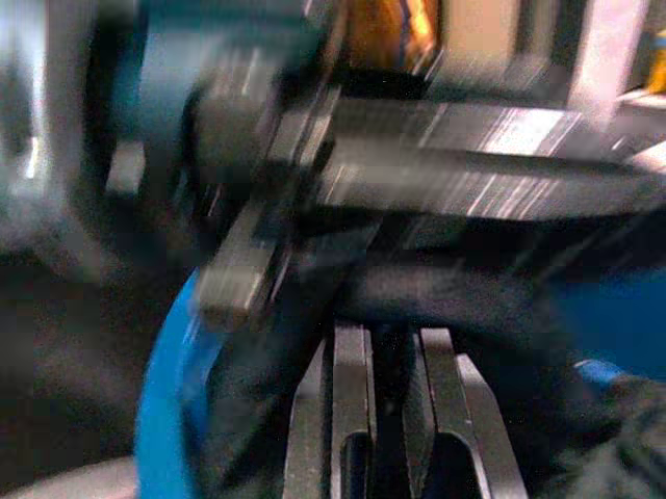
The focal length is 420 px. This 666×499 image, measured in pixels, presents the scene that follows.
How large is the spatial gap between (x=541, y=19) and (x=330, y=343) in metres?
0.96

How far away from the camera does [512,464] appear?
64mm

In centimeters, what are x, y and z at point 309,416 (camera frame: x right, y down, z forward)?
(-0.4, 2.8, 7.1)

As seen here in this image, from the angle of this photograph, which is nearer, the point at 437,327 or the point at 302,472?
the point at 302,472

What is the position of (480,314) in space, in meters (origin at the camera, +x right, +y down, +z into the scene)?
(0.030, 0.014, 0.087)

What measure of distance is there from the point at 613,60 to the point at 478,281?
104.6 cm

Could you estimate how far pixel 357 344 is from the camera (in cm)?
8.1

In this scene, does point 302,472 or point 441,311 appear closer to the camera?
point 302,472

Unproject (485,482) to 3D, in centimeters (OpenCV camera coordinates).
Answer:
(2.2, 3.4, 6.2)

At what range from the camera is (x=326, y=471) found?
6.4 cm

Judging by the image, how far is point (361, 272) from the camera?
85 millimetres

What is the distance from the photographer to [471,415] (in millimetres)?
70

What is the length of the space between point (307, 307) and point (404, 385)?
0.03 m

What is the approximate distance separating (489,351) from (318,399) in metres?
0.04

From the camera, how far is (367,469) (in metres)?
0.07

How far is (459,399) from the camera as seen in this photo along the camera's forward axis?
0.234 ft

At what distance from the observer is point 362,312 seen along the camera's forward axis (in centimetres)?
8.7

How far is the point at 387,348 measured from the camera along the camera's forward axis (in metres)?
0.09

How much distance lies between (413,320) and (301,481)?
0.04m

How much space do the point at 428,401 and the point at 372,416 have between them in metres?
0.01
